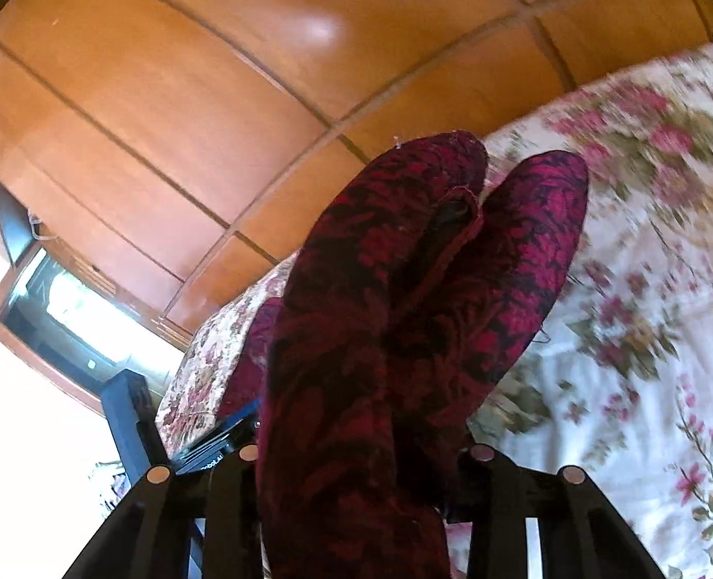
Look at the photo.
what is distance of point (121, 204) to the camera Approx. 0.786 meters.
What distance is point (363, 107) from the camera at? Approx. 0.513 meters.
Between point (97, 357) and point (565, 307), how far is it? Approx. 3.380 meters.
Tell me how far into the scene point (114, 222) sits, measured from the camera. Approx. 0.856 meters.
